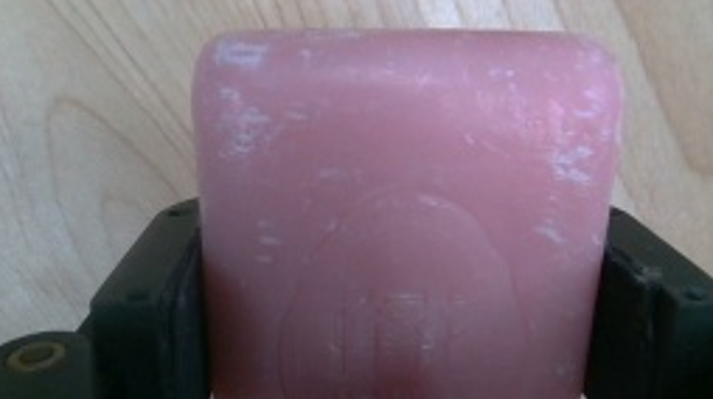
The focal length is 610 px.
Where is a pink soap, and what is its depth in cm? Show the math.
Position in the image: (405, 293)
Edge pixels: (206, 293), (593, 293)
Span in the image = 593 - 206 = 387 px
Actual span ≈ 4.3 cm
Distance = focal length * actual span / span in the image = 610 * 4.3 / 387 = 6.8 cm
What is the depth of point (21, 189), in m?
0.124
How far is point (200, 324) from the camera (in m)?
0.072
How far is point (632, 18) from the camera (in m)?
0.120
